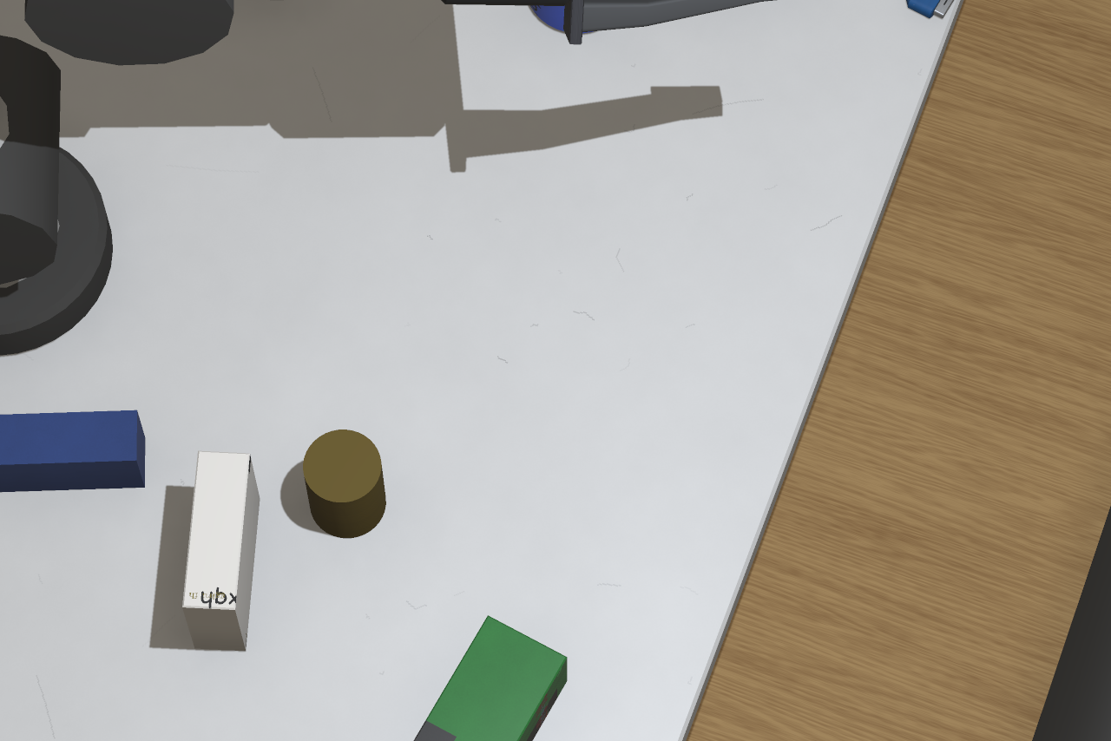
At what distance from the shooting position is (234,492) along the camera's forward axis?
5.900 feet

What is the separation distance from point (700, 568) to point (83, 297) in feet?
1.20

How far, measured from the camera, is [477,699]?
1.78 meters

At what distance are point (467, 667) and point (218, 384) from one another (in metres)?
0.23

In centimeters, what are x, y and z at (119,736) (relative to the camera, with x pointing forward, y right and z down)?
(181.8, -22.8, 19.1)

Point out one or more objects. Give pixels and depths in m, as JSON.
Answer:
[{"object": "box", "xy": [221, 551], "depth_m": 1.786}]

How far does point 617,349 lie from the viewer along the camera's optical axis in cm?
190.4

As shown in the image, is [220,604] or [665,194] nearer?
[220,604]

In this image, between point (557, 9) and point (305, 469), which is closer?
point (305, 469)

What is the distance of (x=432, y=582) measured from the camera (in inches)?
72.87

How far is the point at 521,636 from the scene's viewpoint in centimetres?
179.6

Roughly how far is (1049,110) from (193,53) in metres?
1.19

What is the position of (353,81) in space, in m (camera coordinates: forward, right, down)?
(1.969, -0.114, -0.164)

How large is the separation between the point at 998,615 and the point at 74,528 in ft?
2.82

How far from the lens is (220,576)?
5.841 feet

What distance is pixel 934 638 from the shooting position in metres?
2.49

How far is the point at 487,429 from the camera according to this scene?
1.89 metres

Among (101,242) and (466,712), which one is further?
(101,242)
